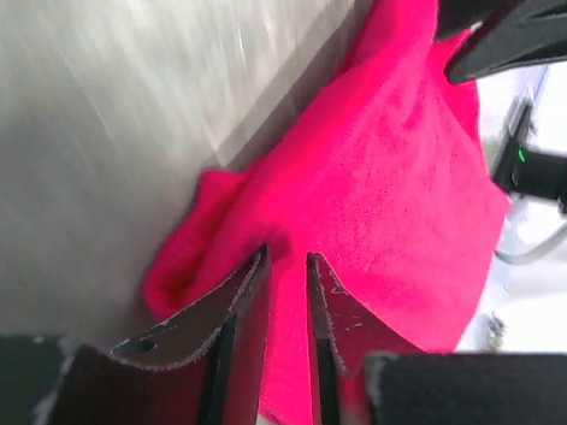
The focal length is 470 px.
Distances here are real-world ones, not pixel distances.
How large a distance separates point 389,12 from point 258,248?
0.352 feet

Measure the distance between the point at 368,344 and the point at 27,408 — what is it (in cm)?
5.5

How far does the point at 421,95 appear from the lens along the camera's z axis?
214 millimetres

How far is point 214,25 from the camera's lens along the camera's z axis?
0.125 metres

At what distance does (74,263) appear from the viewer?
108 millimetres

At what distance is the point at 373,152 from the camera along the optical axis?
7.51 inches

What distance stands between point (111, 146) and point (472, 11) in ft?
0.616

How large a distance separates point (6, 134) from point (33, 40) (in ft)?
0.060

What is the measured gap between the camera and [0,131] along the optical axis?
0.289 ft

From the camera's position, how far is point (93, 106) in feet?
0.335

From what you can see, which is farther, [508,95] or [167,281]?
[508,95]

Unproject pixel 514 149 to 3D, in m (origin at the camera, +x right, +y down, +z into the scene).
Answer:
(0.279, -0.076, 0.553)

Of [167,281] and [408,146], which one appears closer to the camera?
[167,281]

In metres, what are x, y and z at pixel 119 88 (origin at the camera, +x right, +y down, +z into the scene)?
(-0.036, -0.028, 0.106)

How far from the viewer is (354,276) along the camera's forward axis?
20.1cm

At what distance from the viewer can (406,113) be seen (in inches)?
7.98

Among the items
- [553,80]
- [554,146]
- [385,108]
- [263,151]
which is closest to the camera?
[263,151]

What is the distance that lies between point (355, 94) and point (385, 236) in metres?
0.075

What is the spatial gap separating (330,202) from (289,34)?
0.198 feet

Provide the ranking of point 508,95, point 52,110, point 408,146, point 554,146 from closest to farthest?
point 52,110 → point 408,146 → point 508,95 → point 554,146

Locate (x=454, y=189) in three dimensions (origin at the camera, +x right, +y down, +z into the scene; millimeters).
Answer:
(100, -13, 271)

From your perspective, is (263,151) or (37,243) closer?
(37,243)

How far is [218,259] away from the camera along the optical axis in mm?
136
